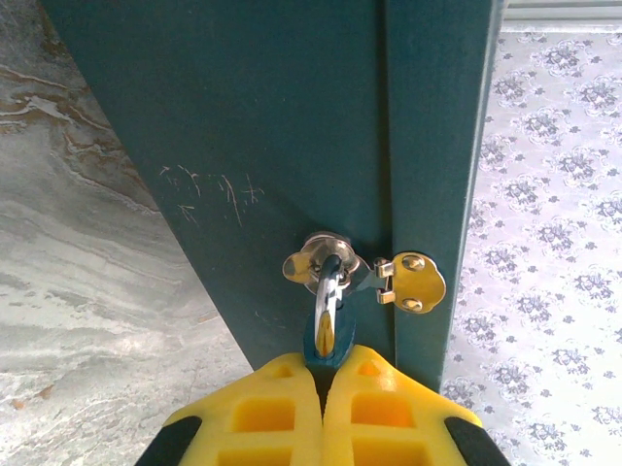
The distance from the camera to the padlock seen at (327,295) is 8.1 cm.
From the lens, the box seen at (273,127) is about 7.3 cm away.
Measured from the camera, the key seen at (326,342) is 8.1 cm away.
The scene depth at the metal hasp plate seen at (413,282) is 9.0 cm.
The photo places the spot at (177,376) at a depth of 17.7 cm.
